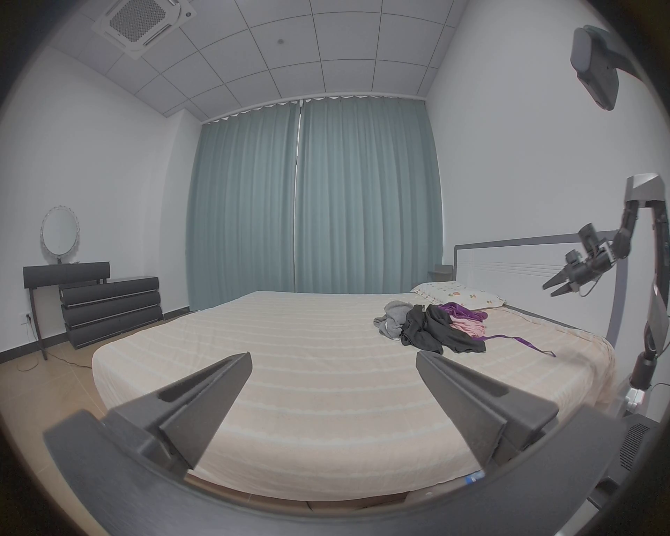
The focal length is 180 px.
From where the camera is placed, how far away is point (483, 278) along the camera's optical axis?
1.153 metres

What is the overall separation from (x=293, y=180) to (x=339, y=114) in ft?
3.515

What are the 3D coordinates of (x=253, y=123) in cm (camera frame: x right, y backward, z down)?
(-110.5, -193.0, -197.2)

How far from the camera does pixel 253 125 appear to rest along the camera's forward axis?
193.1 cm

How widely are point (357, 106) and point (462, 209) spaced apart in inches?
71.23

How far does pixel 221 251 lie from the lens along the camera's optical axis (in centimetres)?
204.4

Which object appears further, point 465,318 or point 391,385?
point 465,318

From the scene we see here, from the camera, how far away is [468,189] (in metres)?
1.312

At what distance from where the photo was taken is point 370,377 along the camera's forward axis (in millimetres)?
450

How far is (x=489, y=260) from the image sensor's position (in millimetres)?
1087

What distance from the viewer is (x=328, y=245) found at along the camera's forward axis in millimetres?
1958

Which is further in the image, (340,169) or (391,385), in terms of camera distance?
(340,169)

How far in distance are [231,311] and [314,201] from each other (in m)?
1.436

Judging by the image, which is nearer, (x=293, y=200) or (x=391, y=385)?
(x=391, y=385)

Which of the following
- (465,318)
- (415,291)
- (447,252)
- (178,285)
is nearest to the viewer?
(465,318)

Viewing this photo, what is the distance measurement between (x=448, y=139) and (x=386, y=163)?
2.435ft

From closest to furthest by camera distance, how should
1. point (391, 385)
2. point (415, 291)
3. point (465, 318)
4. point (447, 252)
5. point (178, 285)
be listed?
point (391, 385) < point (465, 318) < point (415, 291) < point (447, 252) < point (178, 285)

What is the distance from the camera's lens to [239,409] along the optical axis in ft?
1.008

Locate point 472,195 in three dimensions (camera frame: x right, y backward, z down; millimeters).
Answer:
(1196, -1273, -633)

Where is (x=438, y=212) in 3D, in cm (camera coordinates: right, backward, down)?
(119.0, -185.4, -63.8)

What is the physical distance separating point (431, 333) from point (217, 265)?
2.365 m

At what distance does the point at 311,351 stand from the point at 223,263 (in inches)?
78.43

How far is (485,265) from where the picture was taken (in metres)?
1.128
